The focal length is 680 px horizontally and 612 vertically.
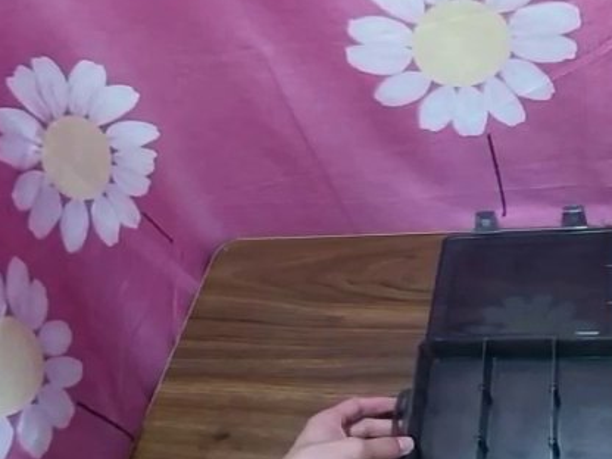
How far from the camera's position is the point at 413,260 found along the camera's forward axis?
0.726 m

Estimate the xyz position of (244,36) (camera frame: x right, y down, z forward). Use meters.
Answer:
(-0.046, -0.171, 0.585)

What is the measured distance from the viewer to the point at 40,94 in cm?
61.0

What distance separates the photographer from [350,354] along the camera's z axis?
0.662 meters

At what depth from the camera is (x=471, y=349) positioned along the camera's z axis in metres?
0.603

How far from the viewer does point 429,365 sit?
0.600 m

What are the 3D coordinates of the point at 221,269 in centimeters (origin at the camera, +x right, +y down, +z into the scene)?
(-9.5, 5.3, 81.1)

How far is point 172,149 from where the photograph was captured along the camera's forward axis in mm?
719

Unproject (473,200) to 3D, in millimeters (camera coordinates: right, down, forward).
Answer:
(171, -33, 683)

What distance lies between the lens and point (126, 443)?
26.30 inches

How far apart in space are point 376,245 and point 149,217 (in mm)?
237

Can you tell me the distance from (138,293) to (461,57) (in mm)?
407

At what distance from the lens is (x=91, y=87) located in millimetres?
654

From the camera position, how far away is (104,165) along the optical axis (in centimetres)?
67.5

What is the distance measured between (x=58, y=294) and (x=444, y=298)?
0.341 m

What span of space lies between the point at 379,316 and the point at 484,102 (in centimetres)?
25.2
